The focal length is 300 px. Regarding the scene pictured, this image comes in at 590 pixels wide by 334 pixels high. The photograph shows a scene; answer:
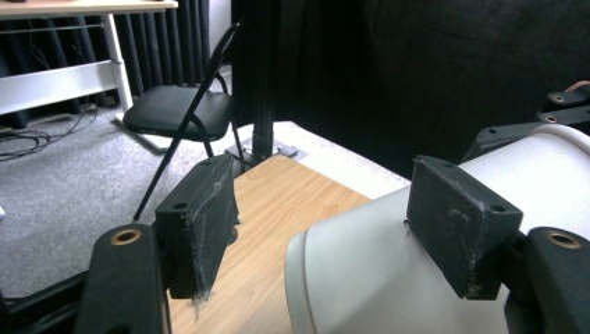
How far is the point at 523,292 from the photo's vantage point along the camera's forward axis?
65mm

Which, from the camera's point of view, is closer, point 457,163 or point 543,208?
point 543,208

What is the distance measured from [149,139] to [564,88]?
185.9cm

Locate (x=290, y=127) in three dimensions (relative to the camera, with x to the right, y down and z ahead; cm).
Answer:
(-3.4, -26.8, 200.2)

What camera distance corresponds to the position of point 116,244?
2.55 inches

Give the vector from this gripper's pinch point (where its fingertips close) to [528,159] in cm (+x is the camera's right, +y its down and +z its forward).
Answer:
(8.3, -1.1, 0.6)

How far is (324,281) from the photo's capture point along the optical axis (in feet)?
0.43

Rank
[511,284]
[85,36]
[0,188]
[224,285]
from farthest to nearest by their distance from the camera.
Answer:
1. [85,36]
2. [0,188]
3. [224,285]
4. [511,284]

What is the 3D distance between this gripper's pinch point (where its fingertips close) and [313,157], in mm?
1639

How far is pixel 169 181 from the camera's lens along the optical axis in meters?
1.47

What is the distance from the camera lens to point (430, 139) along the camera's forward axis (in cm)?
122.9

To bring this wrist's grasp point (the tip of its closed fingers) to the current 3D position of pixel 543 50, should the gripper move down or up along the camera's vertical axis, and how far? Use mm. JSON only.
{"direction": "up", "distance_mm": 372}

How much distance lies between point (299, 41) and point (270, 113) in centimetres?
37.9

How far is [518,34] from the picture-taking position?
95.6cm

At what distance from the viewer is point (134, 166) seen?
1.54 m

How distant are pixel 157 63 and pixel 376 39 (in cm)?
151.3

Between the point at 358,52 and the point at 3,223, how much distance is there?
1570 mm

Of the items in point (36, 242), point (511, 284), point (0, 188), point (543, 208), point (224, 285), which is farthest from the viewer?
point (0, 188)

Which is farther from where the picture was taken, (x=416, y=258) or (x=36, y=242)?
(x=36, y=242)

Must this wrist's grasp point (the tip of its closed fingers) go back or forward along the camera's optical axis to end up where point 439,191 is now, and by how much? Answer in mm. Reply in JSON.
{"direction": "back", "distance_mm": 25}

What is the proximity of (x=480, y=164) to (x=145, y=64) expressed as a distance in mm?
2271

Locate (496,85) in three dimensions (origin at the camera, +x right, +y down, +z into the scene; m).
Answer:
(0.693, -0.284, 1.035)

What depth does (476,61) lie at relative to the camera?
1.05 metres

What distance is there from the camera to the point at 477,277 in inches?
2.93

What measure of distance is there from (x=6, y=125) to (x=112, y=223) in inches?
40.53

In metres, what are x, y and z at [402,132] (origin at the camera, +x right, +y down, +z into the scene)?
(0.459, -0.149, 1.289)
